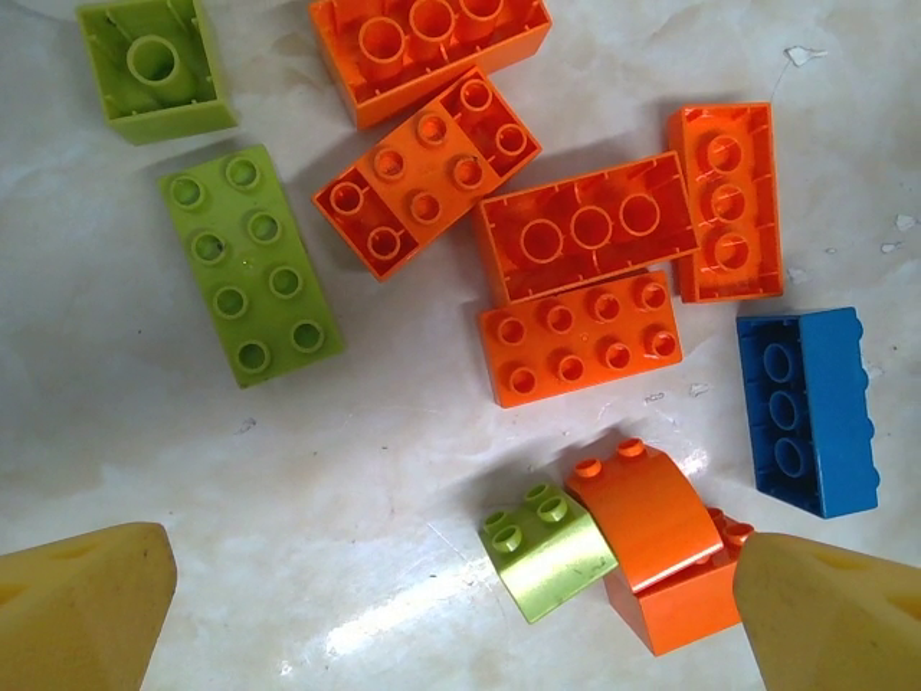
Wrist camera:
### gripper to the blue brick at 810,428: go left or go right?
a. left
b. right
b.

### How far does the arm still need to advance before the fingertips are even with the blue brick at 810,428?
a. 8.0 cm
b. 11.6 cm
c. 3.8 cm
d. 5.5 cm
a.

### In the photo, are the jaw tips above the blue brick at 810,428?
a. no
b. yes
a.

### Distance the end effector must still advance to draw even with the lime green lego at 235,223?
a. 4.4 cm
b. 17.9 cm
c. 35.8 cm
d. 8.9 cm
d.

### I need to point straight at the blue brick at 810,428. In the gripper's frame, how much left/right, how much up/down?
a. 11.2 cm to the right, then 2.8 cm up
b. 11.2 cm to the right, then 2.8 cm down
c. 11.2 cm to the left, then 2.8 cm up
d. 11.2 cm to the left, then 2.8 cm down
b.

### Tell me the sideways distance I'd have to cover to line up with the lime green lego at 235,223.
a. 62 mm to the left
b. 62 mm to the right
a.

